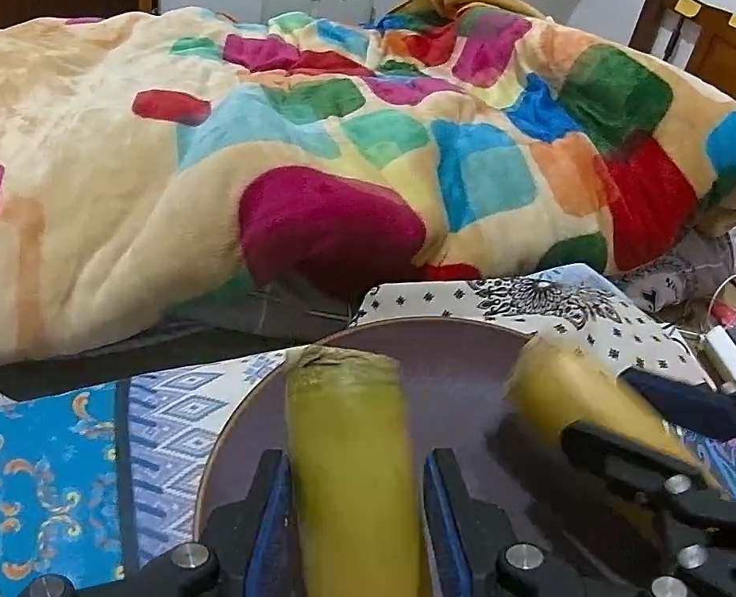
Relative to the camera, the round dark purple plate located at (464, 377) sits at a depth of 21.4 cm.
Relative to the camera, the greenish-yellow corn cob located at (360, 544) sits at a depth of 10.0 cm.
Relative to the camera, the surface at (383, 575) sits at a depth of 9.9 cm.
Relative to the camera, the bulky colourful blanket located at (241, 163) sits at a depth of 34.6 cm.
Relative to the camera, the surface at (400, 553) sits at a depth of 10.3 cm.
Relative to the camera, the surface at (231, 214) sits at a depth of 33.8 cm.
